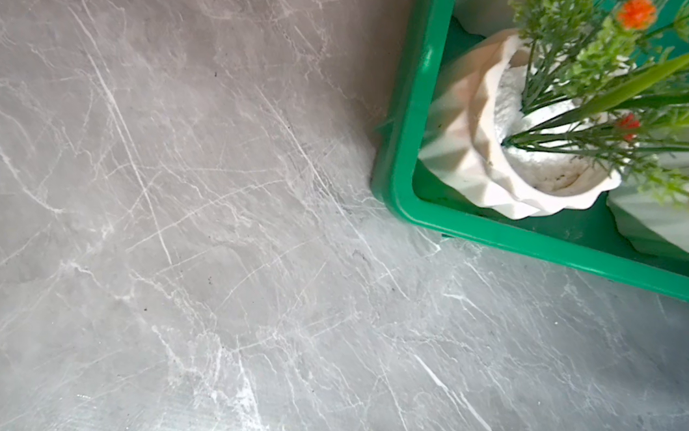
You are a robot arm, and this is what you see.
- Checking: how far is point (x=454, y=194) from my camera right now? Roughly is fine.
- 10 in
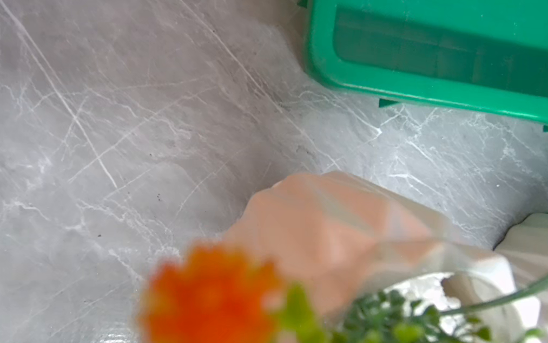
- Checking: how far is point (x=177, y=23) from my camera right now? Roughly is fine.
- 9 in
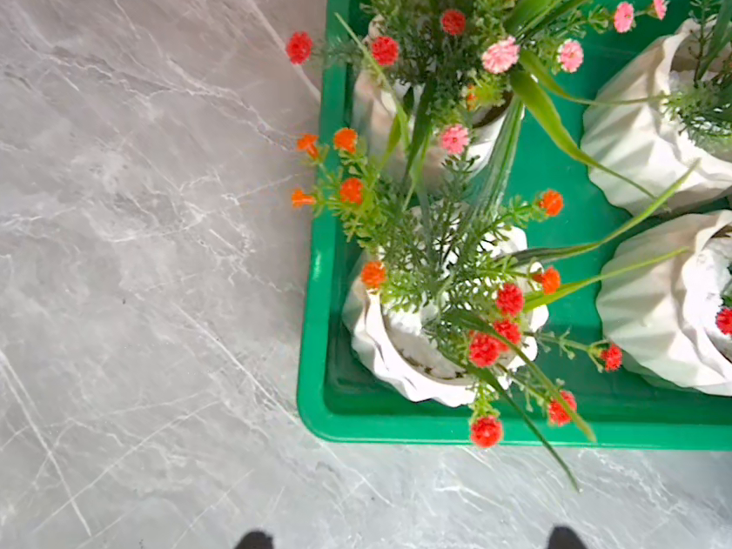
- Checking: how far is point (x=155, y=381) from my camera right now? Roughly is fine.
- 13 in
